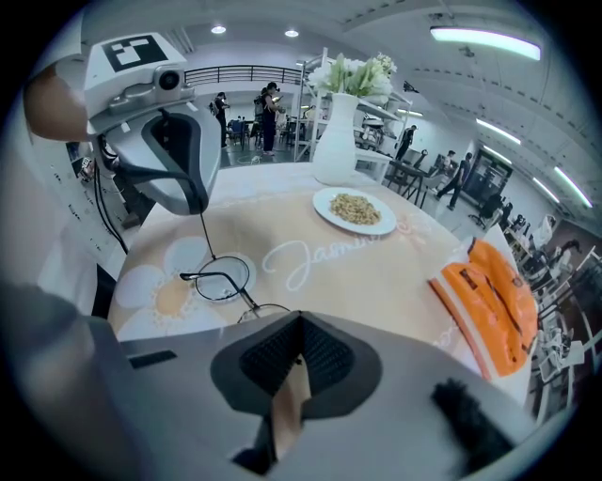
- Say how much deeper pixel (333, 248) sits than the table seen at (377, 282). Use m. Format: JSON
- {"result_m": 0.032}
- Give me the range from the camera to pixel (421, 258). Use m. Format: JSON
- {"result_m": 0.177}
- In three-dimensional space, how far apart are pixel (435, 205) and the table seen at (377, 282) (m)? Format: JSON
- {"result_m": 3.984}
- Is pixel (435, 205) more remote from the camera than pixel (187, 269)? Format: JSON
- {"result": true}
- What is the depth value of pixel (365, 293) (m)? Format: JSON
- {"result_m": 0.134}
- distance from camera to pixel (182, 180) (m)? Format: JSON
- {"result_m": 0.068}
